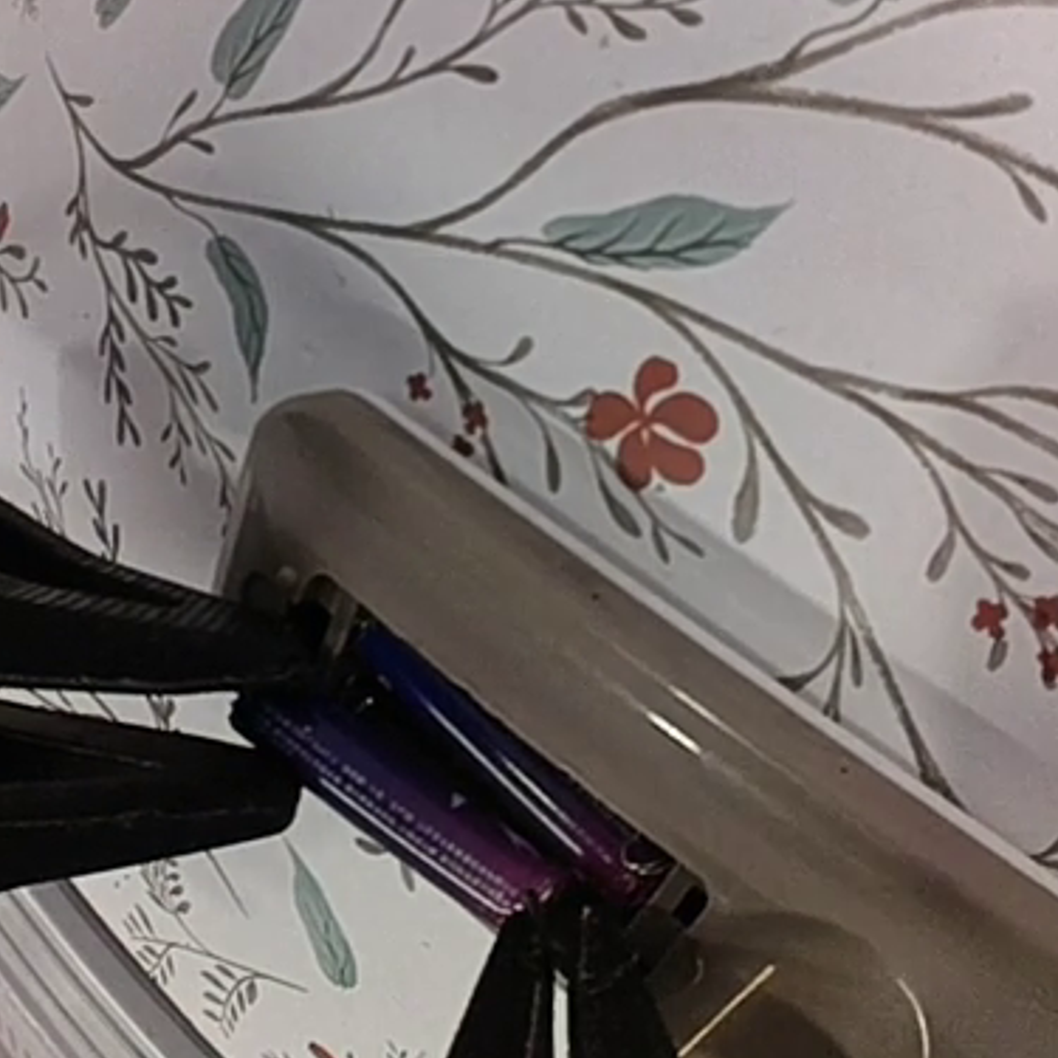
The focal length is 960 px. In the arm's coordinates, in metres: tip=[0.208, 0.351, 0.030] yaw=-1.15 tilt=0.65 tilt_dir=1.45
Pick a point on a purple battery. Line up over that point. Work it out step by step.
Purple battery: at (351, 760)
Going straight down, the gripper lands at: (662, 846)
Offset right in the image ~ -0.025 m
Offset up in the image ~ 0.018 m
Image right, in the arm's axes = (cos(yaw), sin(yaw)) = (cos(-1.15), sin(-1.15)) = (0.408, -0.913)
Image up, in the arm's axes = (-sin(yaw), cos(yaw)) = (0.913, 0.408)
Move = offset right * image right + offset up * image up = -0.025 * (0.408, -0.913) + 0.018 * (0.913, 0.408) = (0.006, 0.030) m
Goal = tip + move = (0.208, 0.351) + (0.006, 0.030) = (0.214, 0.381) m
Distance to move = sqrt(0.006**2 + 0.030**2) = 0.031 m
Lined up before moving (within 0.02 m)? 0.031 >= 0.02, so no
